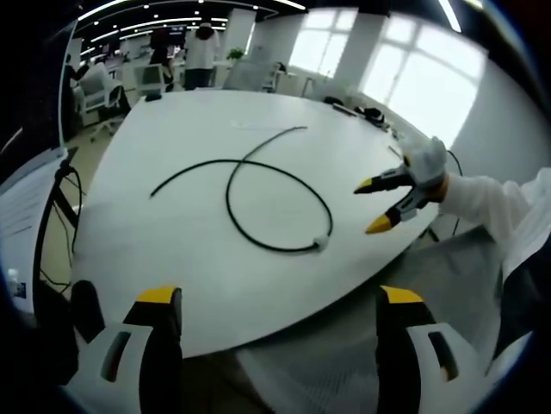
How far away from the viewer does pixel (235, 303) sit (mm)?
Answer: I'd say 226 millimetres.
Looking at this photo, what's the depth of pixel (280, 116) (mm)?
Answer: Around 764 millimetres.
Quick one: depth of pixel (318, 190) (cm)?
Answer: About 44.9 centimetres from the camera.
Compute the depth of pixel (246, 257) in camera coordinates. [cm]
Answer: Roughly 28.1 centimetres from the viewpoint.
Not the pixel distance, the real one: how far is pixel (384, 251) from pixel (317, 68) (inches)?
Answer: Just about 147.5 inches.
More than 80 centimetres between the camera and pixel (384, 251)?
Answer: No.
